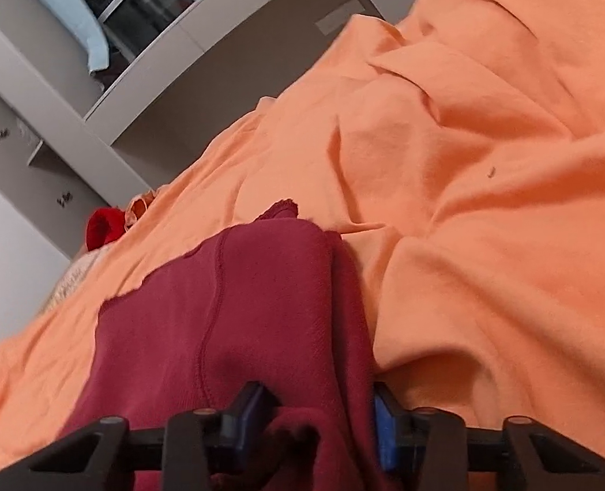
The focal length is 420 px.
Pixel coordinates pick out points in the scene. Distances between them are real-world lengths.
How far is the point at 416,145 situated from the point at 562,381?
0.608 ft

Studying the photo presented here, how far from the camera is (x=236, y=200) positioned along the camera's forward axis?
17.61 inches

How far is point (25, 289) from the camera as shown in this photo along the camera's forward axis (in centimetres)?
180.9

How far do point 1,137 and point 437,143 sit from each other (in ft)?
8.438

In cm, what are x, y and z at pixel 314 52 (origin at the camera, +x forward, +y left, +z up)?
(217.2, -5.7, 106.5)

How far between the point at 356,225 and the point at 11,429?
1.946 feet

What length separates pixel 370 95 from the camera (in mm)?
311

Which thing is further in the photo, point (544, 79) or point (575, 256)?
point (544, 79)

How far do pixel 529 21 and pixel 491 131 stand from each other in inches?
3.26

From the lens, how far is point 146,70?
5.733 feet

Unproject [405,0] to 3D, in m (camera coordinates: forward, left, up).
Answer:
(1.476, -0.401, 0.997)

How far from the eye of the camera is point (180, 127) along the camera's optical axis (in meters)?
2.473

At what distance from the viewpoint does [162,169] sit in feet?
7.352

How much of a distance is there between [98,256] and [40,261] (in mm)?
1119

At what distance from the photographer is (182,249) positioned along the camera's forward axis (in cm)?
45.6

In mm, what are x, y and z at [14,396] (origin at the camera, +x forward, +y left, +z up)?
(630, 548, -268)

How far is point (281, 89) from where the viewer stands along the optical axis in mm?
2307

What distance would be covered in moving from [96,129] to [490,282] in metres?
2.205

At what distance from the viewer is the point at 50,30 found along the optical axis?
6.143 ft

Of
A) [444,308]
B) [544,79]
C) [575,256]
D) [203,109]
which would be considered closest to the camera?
[575,256]

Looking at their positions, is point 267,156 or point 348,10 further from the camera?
point 348,10

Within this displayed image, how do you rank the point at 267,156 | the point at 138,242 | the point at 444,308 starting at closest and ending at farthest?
the point at 444,308, the point at 267,156, the point at 138,242

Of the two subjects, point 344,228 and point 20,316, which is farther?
point 20,316
